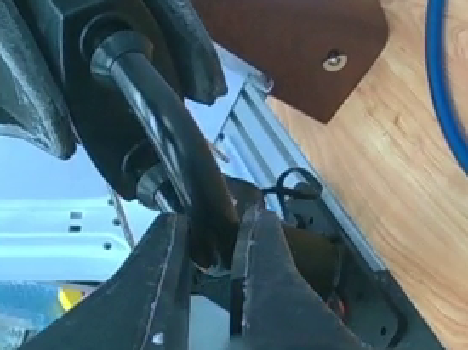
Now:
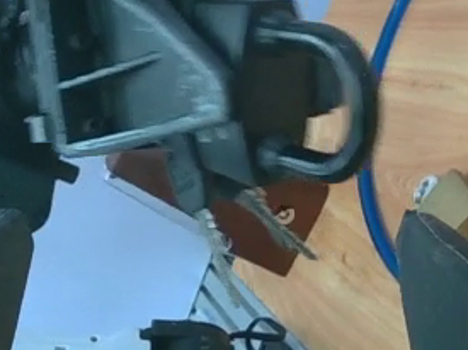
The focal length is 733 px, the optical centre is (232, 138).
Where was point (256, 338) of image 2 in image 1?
[288, 194]
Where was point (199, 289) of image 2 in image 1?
[229, 115]
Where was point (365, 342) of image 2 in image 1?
[409, 217]
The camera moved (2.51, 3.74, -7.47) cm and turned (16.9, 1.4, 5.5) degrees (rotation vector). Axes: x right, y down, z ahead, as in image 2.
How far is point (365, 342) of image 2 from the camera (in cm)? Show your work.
In image 1: (409, 217)
Lens distortion: small
Without the rotation = (409, 217) rotated by (-16.9, -1.4, -5.5) degrees = (421, 430)
Parallax in y = 430 - 342 = 88 px
Pixels from centre = 430 - 138 = 292 px
Depth = (focal length * move down - pixels from centre * move ahead) / parallax = (733 * 3.74 - 292 * (-7.47)) / 88 = (2741.42 - (-2181.24)) / 88 = 4922.66 / 88 = 55.9 cm
